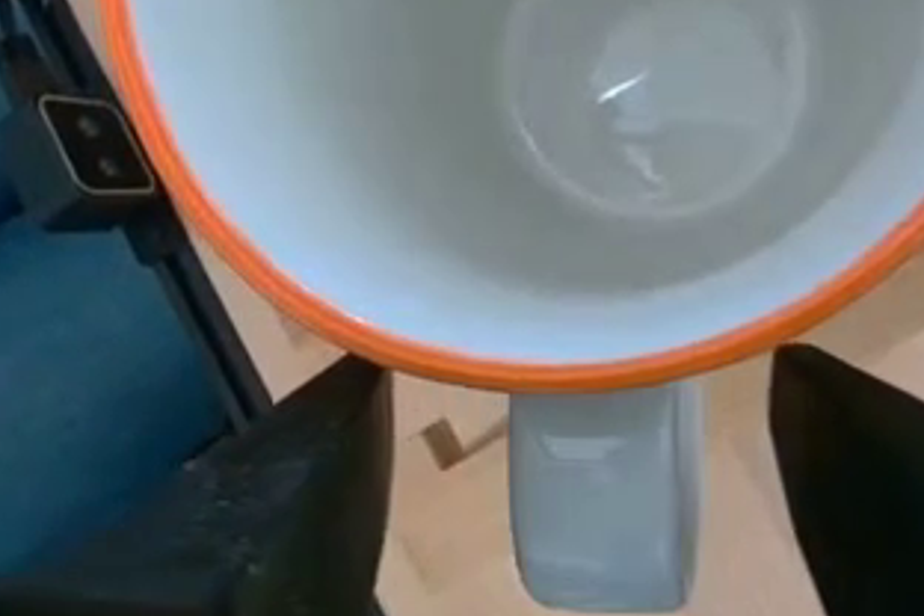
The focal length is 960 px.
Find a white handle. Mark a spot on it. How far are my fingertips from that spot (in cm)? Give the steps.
Where the fingertips would meet: pixel (595, 378), depth ≈ 10.9 cm
White handle: pixel (605, 448), depth ≈ 9.1 cm
Forward = object depth - fingertip depth = 9.1 - 10.9 = -1.8 cm
Right of the fingertips ≈ -0.1 cm
Down from the fingertips ≈ 0.4 cm
Straight-line distance = √(forward² + right² + down²) = √((-1.8)² + (-0.1)² + 0.4²) = 1.8 cm
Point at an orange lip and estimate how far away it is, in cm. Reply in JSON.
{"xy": [439, 362], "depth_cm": 7.9}
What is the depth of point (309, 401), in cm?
8.8
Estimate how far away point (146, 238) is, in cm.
39.5
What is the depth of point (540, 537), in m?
0.094
